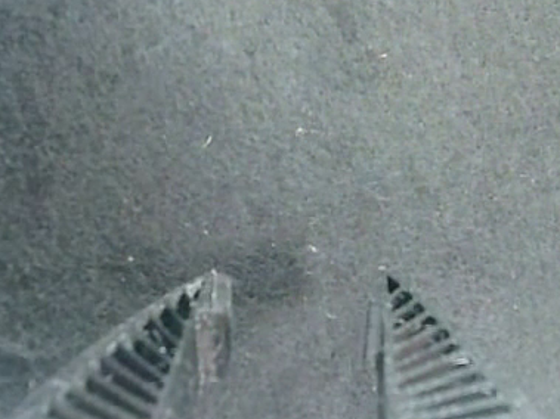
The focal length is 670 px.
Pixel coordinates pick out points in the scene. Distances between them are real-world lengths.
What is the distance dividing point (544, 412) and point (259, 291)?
0.242 ft

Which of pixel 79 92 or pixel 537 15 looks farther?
pixel 537 15

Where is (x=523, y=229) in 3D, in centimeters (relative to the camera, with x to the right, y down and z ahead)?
(5.9, 0.5, 16.6)

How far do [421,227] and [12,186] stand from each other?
9.1 cm

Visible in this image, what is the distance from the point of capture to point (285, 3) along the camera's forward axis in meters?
0.156

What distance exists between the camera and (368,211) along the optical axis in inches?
6.12

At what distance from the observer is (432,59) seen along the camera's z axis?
16.5 cm

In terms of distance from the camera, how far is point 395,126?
16.0cm

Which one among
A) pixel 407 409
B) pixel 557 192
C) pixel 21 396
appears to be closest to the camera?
pixel 407 409

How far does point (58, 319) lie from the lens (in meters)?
0.134

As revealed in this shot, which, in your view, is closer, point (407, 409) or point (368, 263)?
point (407, 409)

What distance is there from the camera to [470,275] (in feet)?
0.526

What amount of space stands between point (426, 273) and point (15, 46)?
103mm

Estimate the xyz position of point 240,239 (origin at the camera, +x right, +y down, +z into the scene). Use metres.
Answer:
(-0.009, 0.007, 0.146)

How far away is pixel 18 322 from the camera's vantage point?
13.2 cm

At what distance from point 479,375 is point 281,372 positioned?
1.99 inches

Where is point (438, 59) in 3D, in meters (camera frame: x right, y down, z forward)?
(0.039, -0.037, 0.166)

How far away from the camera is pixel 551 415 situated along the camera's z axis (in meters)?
0.162

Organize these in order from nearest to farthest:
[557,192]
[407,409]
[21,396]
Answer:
[407,409], [21,396], [557,192]

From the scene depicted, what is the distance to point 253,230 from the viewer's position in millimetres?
147

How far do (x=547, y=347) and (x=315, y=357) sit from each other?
2.27 inches

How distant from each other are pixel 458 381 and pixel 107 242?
7.4 centimetres

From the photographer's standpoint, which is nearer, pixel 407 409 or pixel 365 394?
pixel 407 409
